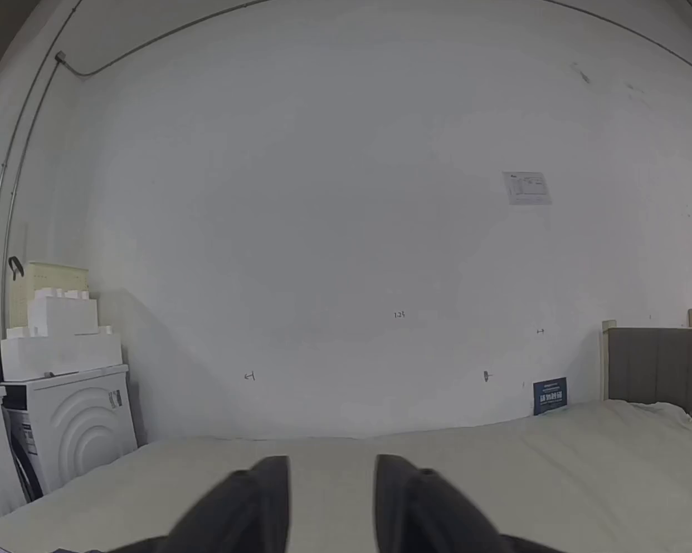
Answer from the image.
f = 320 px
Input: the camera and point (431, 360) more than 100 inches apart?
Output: no
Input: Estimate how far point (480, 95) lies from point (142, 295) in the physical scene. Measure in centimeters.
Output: 195.3 centimeters
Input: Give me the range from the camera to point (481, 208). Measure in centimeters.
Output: 128.5 centimeters
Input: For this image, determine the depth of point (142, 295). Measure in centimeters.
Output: 135.5 centimeters
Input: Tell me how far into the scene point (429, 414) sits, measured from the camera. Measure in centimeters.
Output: 115.6 centimeters
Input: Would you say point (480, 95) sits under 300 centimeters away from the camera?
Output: yes
